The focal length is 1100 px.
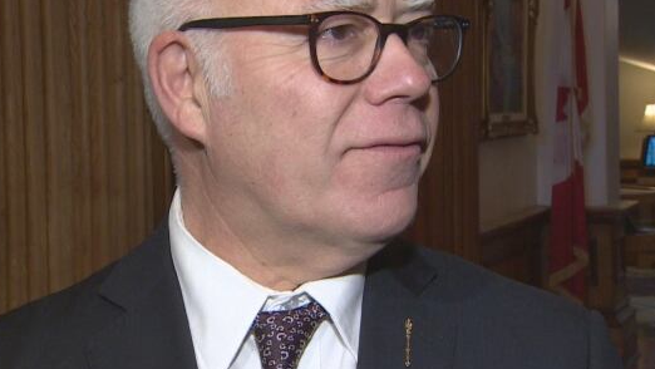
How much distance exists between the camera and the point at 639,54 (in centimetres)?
1255

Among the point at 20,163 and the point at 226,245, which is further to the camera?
the point at 20,163

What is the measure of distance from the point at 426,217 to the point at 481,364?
2.83 meters

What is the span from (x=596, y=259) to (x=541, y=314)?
5.60 m

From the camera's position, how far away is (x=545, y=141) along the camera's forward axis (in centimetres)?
680

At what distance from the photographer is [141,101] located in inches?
77.0

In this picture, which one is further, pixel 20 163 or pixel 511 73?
pixel 511 73

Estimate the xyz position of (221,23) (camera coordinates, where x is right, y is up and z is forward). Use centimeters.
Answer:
(-13, 20, 134)

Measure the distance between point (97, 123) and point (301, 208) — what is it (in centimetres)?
72

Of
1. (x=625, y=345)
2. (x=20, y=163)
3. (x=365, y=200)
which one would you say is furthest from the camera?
(x=625, y=345)

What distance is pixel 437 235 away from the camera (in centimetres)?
429

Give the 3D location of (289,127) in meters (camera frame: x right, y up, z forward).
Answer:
(-0.05, 0.07, 1.31)

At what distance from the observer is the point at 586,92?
21.4 ft

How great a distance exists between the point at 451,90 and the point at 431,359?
281 cm

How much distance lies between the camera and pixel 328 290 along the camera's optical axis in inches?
56.8

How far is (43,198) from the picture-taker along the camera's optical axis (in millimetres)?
1921

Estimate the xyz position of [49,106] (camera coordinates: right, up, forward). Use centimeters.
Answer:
(-48, 14, 191)

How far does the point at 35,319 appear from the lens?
58.5 inches

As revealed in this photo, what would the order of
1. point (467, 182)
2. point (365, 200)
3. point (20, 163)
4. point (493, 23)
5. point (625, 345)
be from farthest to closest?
point (625, 345) > point (493, 23) > point (467, 182) > point (20, 163) > point (365, 200)

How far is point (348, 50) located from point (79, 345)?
52cm

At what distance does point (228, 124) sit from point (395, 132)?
8.4 inches

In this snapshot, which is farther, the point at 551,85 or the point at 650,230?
the point at 650,230

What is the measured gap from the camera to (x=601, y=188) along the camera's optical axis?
280 inches
